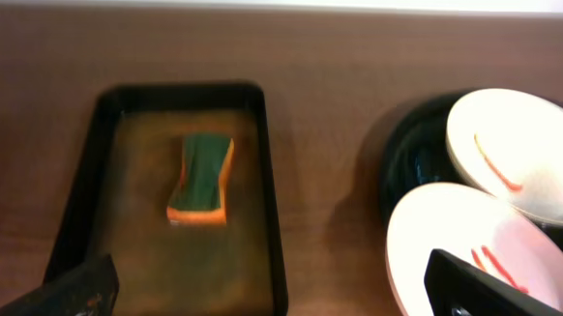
Question: Please verify whether the lens is less than 10 cm from the spot at (163, 261). Yes or no?
Answer: no

Question: The spot at (261, 24) — depth? (in cm)
Answer: 50.8 cm

Question: What's the range from the camera to the spot at (446, 248)? (in cm)
Answer: 29.7 cm

Question: What distance is the spot at (558, 73) from the camera at? (in cm)
Answer: 49.1 cm

